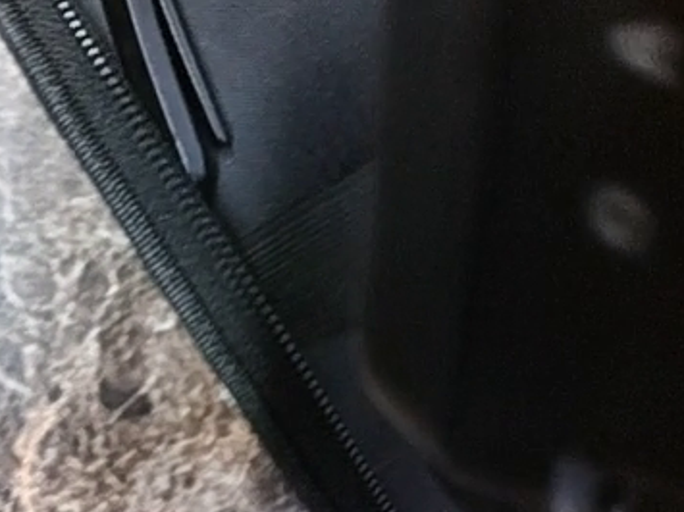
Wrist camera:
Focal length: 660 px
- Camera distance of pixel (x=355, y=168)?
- 10.6 cm
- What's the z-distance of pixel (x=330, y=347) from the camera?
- 10.9 cm
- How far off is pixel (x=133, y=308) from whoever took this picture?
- 10.6 cm
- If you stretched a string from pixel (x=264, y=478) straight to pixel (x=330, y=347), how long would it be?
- 2.9 cm
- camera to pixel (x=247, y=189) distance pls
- 10.3 cm
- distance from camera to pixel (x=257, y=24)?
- 10.1 cm
